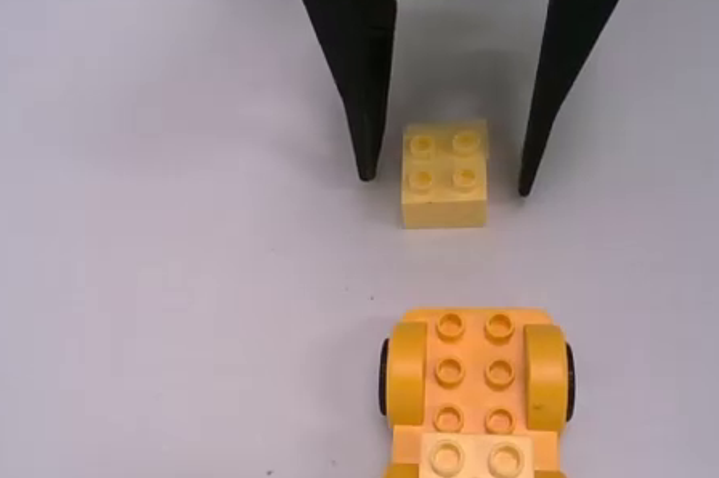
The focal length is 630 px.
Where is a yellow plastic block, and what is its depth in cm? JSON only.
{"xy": [443, 156], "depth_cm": 24.1}
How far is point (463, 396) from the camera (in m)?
0.20
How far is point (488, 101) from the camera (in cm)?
27.1
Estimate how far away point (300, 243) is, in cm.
25.6
